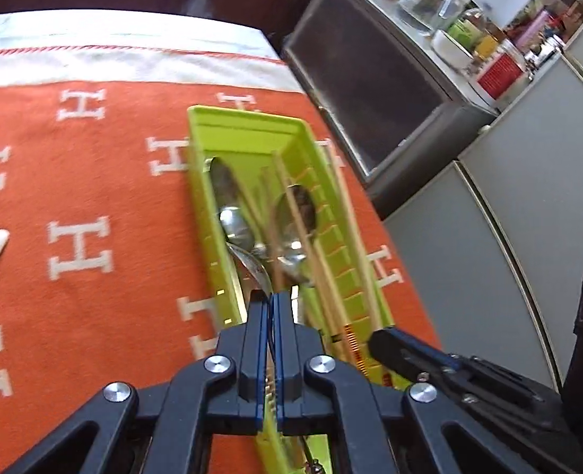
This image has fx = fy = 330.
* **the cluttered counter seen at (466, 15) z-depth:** 65.2 cm
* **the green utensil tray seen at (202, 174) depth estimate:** 21.6 cm
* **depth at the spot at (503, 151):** 52.4 cm
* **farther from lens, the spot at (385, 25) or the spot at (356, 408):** The spot at (385, 25)
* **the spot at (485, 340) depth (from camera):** 57.2 cm
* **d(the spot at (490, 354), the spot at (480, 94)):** 57.6 cm
